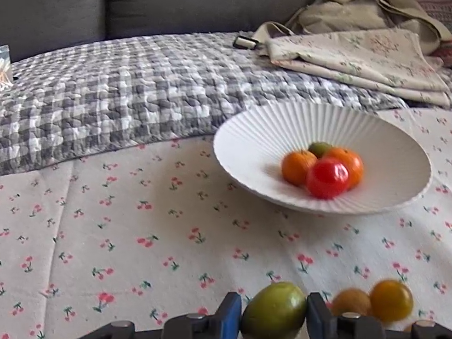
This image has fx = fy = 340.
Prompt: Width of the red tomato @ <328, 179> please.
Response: 37 mm

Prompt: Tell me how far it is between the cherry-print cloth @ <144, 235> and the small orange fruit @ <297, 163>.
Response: 151 mm

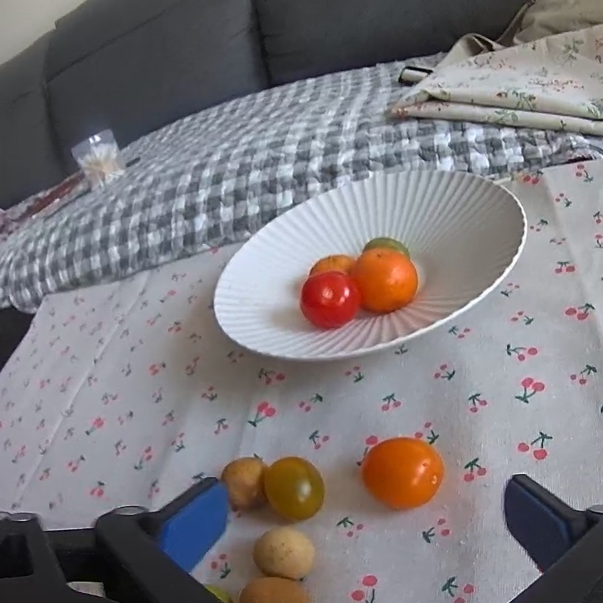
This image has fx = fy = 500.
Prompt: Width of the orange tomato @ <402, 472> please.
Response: 34 mm

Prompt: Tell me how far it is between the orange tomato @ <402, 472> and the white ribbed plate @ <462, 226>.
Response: 197 mm

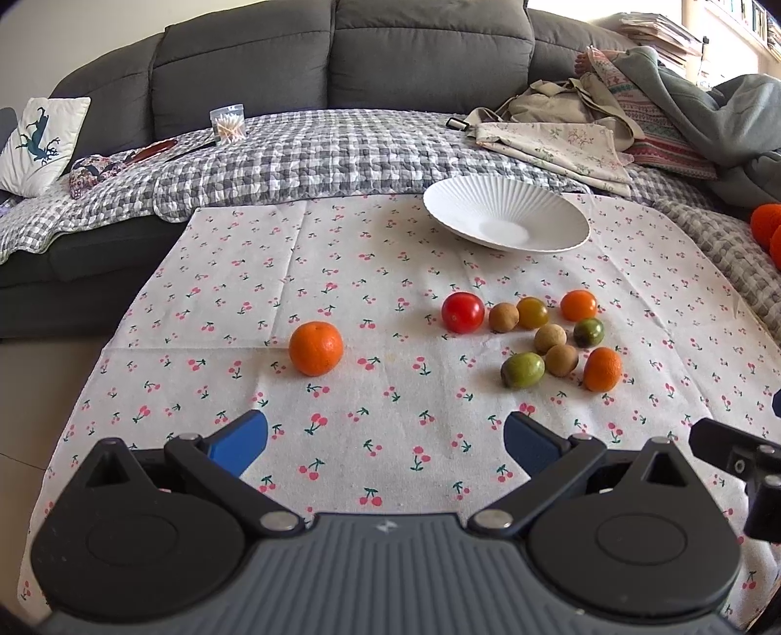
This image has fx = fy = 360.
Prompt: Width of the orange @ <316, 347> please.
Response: 41 mm

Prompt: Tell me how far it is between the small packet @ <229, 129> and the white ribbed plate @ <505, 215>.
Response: 554 mm

